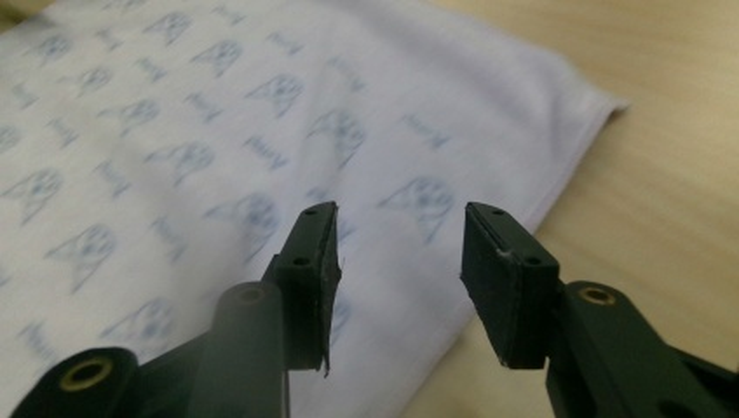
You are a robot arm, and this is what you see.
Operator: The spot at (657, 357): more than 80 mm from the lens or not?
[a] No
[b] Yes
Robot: a
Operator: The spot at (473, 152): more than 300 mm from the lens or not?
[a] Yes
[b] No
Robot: b
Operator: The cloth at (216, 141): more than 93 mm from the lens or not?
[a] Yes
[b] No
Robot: a
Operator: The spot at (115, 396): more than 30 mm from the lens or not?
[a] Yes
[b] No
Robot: a
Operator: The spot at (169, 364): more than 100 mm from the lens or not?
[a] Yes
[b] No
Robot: b
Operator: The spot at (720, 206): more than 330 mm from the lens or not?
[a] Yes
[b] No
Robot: b
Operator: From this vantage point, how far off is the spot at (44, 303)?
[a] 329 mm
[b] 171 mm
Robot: b
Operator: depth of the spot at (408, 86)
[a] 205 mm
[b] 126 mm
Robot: a
